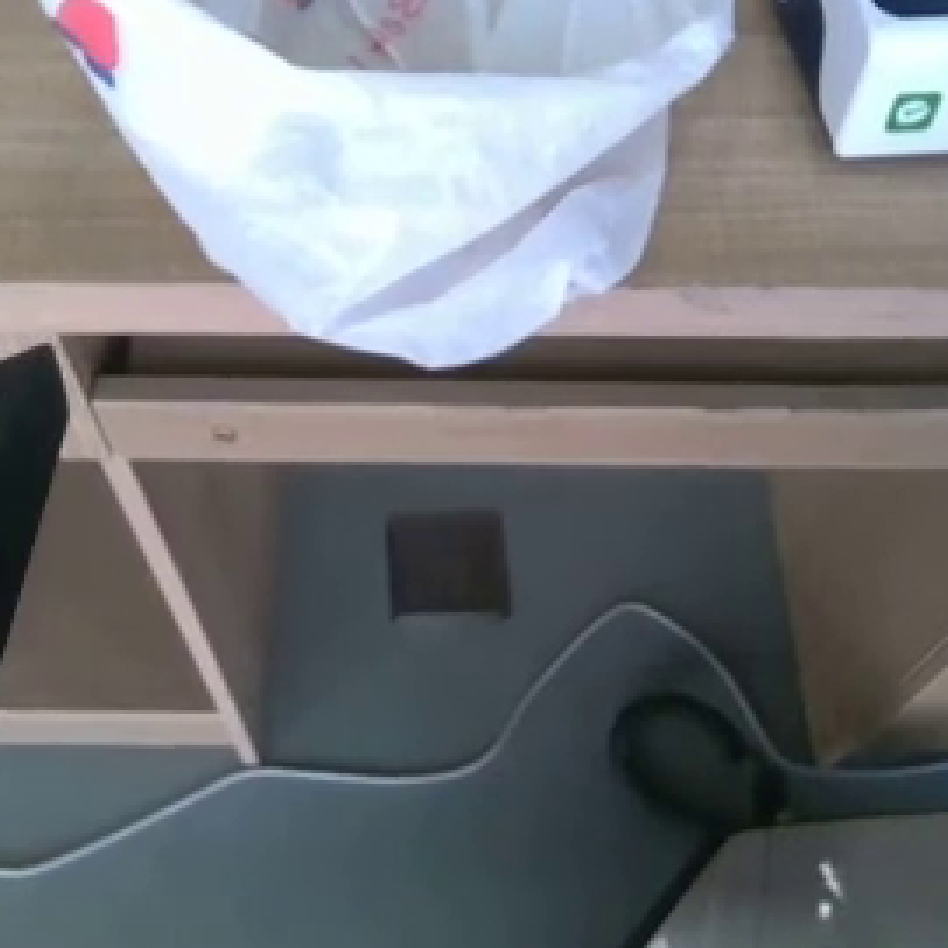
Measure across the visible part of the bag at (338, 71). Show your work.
Actual size ≈ 22.2 cm
Edge pixels: (89, 71), (708, 71)
Size in pixels = 708 - 89 = 619 px
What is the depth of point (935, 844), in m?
0.800
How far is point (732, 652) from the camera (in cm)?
107.1
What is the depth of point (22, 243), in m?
0.424
